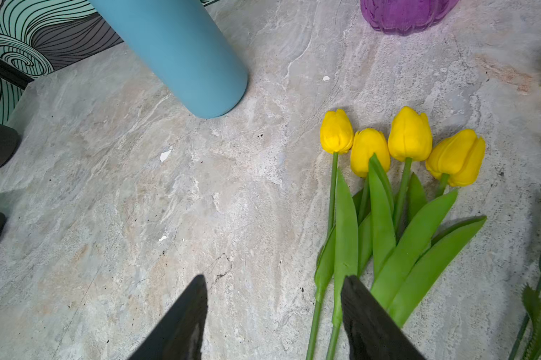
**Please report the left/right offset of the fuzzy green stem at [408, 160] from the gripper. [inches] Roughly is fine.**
Right by 5 inches.

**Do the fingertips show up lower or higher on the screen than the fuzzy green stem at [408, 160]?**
Lower.

